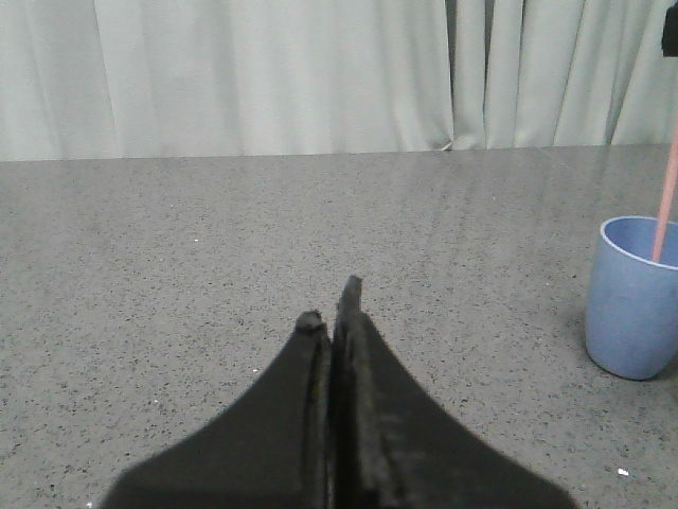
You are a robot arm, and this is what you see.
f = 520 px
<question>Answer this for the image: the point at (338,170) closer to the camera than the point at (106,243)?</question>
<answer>no</answer>
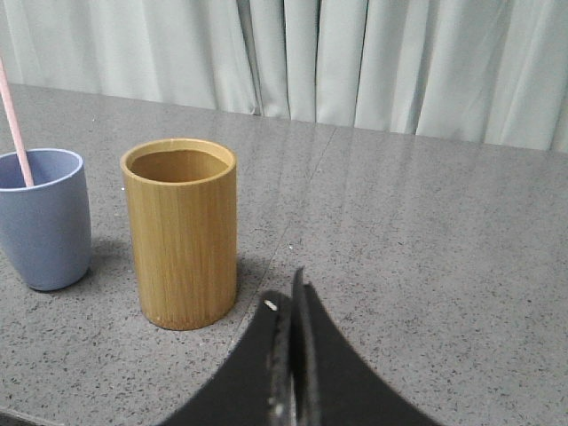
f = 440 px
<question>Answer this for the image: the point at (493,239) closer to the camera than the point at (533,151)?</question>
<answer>yes</answer>
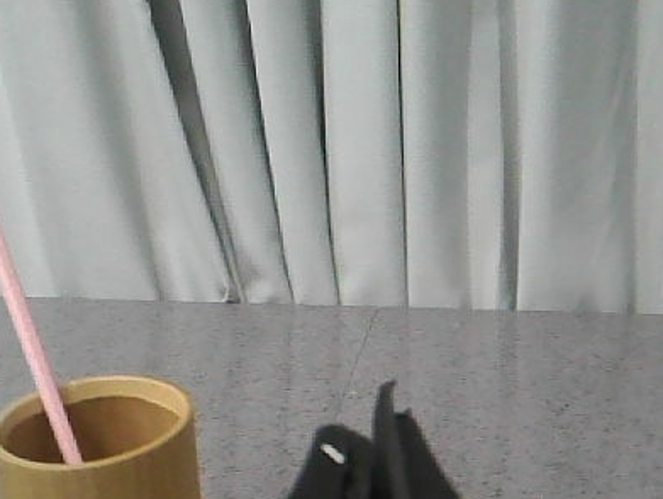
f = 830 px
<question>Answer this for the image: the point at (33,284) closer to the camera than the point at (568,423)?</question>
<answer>no</answer>
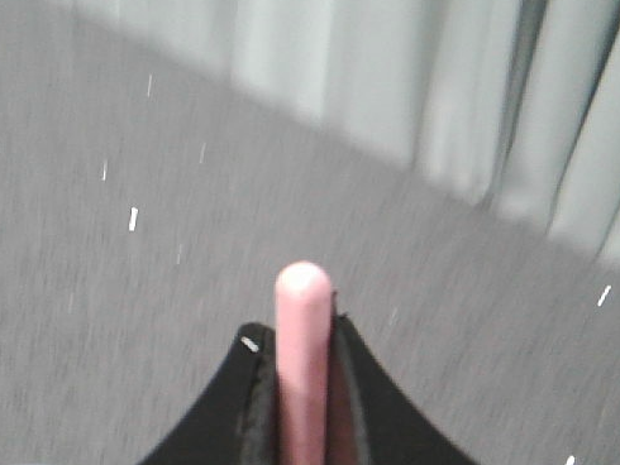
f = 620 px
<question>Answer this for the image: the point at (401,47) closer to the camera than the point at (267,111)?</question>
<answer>yes</answer>
